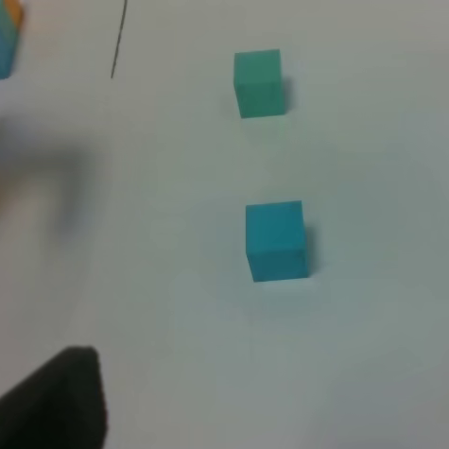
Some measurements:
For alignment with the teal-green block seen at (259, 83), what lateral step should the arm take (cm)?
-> Left 1.6 cm
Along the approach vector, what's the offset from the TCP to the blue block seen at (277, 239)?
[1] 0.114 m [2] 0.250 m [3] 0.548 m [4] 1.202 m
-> 2
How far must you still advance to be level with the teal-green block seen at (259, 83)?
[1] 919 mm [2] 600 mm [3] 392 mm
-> 3
